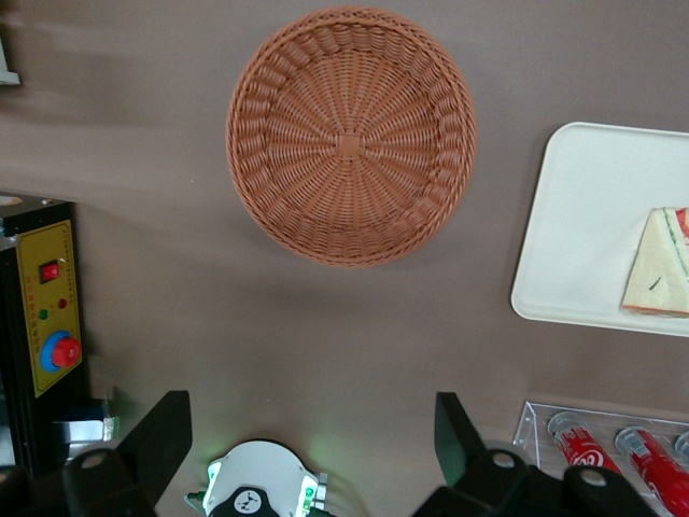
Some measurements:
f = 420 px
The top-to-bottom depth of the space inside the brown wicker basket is 5 cm.
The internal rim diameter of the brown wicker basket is 27 cm.
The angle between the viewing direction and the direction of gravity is 18 deg.
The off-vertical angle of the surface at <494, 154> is 90 deg.
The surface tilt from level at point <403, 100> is 3 deg.
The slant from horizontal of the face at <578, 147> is 1 deg.
